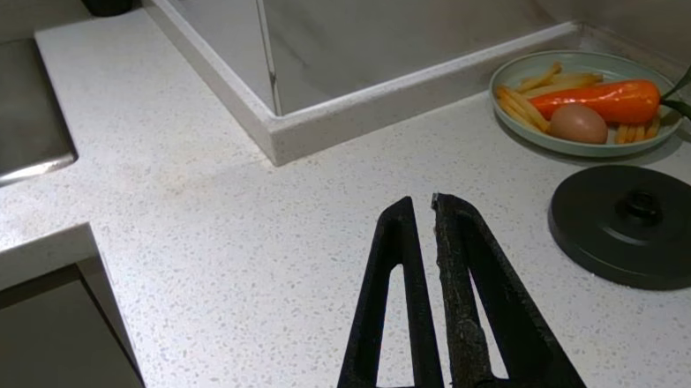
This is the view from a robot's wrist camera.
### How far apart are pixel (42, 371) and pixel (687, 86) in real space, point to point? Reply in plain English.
About 0.724 meters, straight-line.

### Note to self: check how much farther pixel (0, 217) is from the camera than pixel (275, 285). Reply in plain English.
About 0.090 meters further away.

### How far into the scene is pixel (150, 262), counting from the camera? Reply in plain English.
The depth is 0.473 meters.

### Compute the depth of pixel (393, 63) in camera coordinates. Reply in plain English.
The camera is 0.588 meters from pixel (393, 63).

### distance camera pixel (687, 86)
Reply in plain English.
0.571 meters from the camera.

